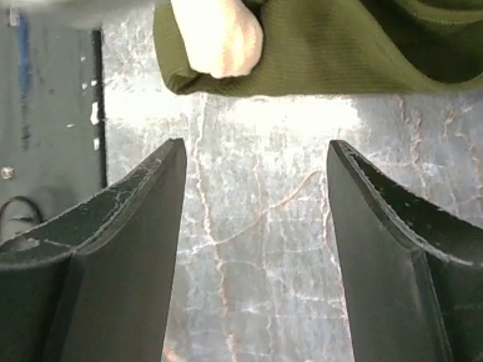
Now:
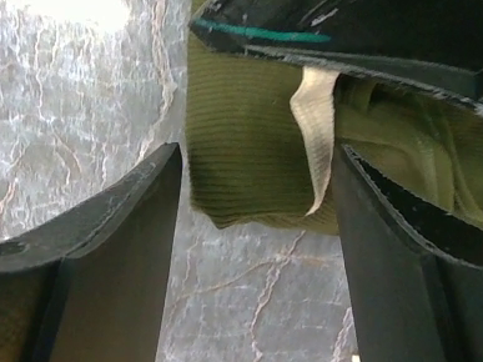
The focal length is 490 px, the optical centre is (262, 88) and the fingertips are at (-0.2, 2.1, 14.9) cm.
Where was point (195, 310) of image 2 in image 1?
[275, 225]
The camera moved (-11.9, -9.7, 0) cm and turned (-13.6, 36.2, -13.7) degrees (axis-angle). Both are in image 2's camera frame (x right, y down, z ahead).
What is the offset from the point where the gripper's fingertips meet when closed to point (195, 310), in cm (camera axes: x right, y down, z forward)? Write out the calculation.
Match in image 1: (275, 225)
Lens distortion: small
Corrected for the turn = (275, 225) rotated by (13.6, -36.2, 13.7) degrees = (-96, 75)
Parallax in x = -96 - 195 = -291 px
Pixels from centre = -96 - 262 = -358 px
Depth = (focal length · move right - pixels from centre · move ahead) / parallax = (490 · (-11.9) - (-358) · 0) / (-291) = (-5831 - 0) / (-291) = -5831 / (-291) = 20.0 cm
Right of the camera = (x - centre x) · depth / focal length = (195 - 262) · 20.0 / 490 = -2.7 cm
Down from the camera = (y - centre y) · depth / focal length = (310 - 88) · 20.0 / 490 = 9.1 cm
Offset = (right, down, depth) - fingertips = (-2.7, 9.1, 20.0) - (-0.2, 2.1, 14.9) = (-2.5, 7.0, 5.1) cm
If I closed now, would that point be between the fingertips? no
